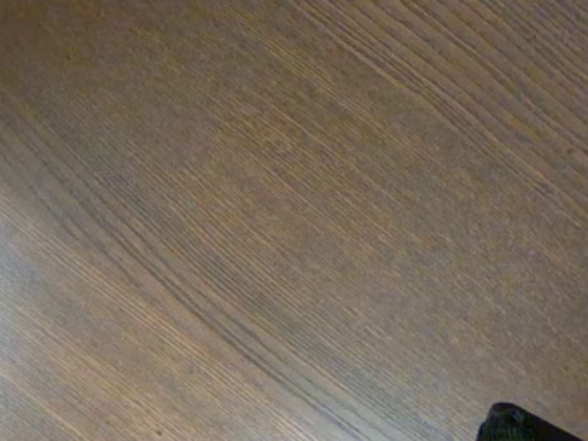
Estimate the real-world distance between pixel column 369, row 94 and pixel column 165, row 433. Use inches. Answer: 9 inches
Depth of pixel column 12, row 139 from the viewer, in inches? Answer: 12 inches
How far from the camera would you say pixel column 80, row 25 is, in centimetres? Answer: 28 centimetres
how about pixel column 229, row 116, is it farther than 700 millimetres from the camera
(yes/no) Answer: no
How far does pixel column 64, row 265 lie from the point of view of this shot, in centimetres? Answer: 31 centimetres
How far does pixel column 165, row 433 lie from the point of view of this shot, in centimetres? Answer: 32 centimetres
